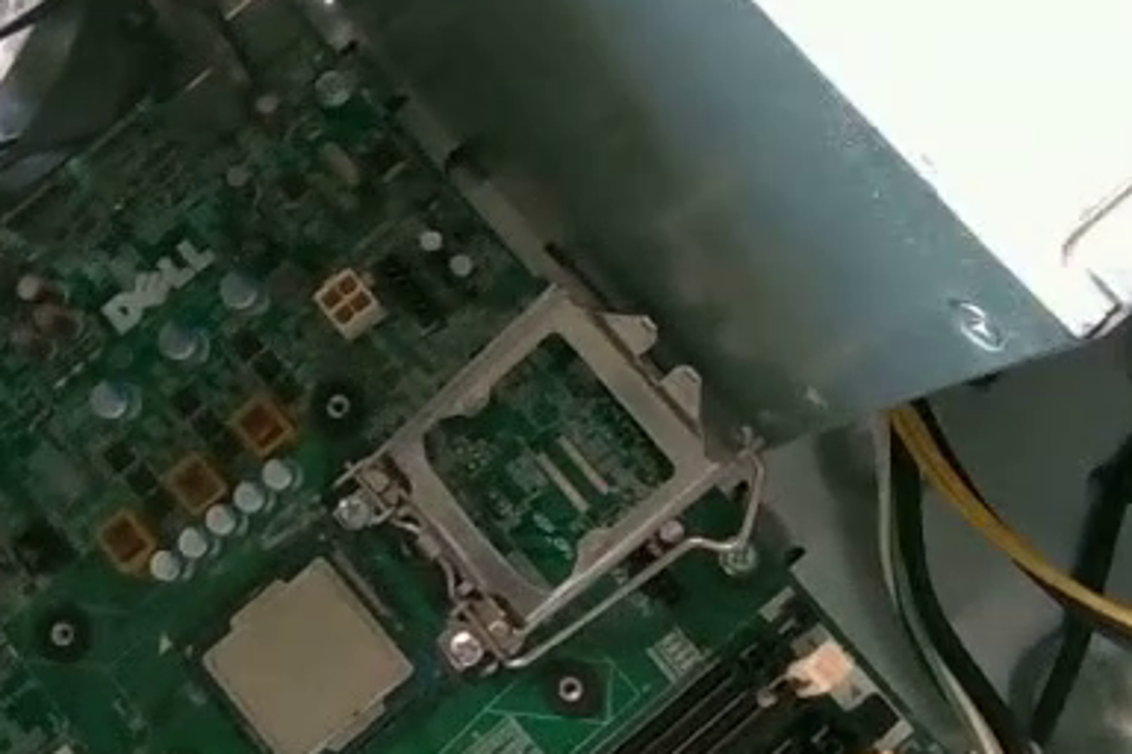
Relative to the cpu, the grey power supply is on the right in the image.
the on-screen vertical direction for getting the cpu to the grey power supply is up
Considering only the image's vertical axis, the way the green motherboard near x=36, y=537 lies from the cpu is up.
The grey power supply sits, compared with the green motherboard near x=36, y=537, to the right in the photo.
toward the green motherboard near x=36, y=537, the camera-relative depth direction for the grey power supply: farther
